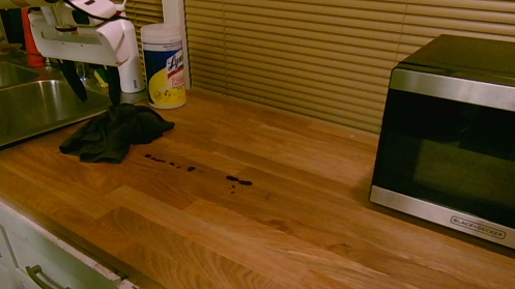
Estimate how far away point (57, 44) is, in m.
0.769
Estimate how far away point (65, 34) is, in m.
0.749
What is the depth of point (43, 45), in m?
0.786
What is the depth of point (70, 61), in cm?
81.0
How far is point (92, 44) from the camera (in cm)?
73.4
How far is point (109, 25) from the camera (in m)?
0.709
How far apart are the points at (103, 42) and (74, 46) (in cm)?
7.3
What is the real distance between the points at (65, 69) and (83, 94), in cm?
6.1
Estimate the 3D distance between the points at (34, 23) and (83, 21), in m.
0.138
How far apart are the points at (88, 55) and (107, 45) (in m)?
0.062
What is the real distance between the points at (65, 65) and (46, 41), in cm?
5.3
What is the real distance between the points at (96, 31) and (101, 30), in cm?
0.9
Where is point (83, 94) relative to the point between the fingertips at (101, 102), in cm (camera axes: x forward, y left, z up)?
0.5, 3.9, 1.6
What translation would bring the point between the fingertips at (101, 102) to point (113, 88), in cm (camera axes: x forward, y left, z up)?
-5.2, -4.3, 1.6
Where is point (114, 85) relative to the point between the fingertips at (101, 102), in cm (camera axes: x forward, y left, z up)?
-5.2, -4.5, 2.2
